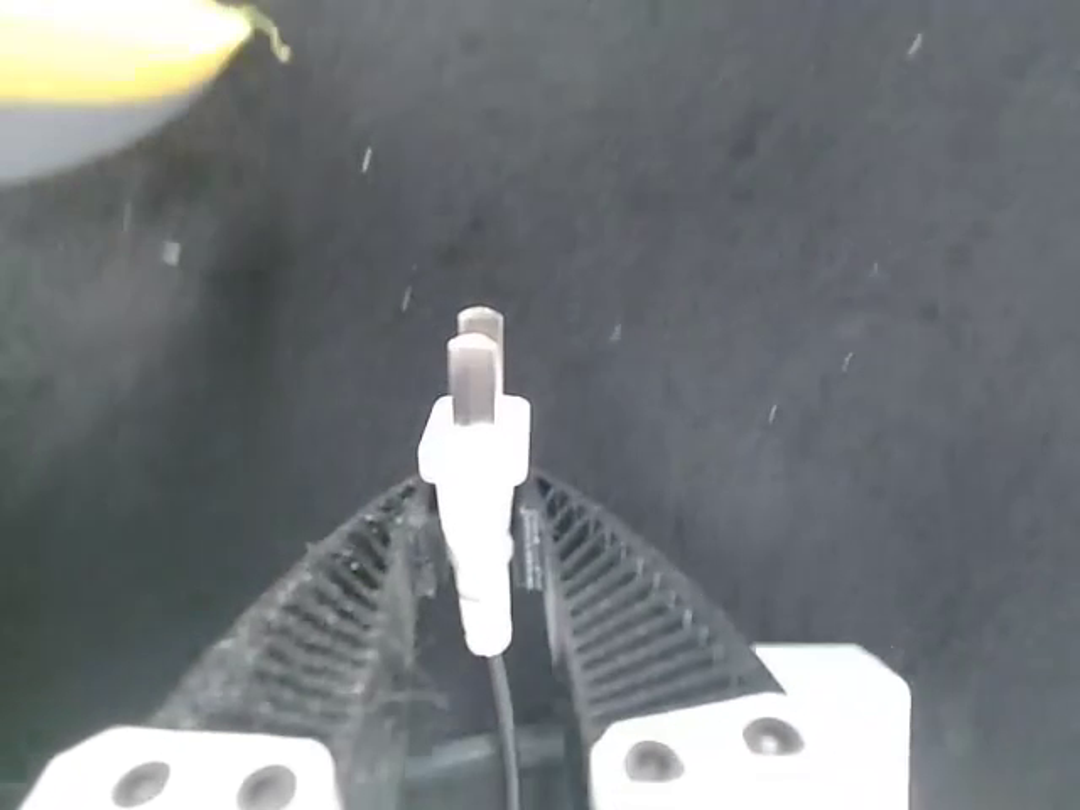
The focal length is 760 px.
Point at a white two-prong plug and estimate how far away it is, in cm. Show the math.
Pixel: (476, 444)
Endpoints: (420, 476), (518, 485)
Size in pixels = sqrt((518 - 420)^2 + (485 - 476)^2) = 98 px
Physical size ≈ 1.5 cm
Depth = focal length * physical size / size in pixels = 760 * 1.5 / 98 = 11.6 cm
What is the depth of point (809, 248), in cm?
15.6
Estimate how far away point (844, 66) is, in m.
0.156
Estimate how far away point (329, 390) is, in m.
0.148
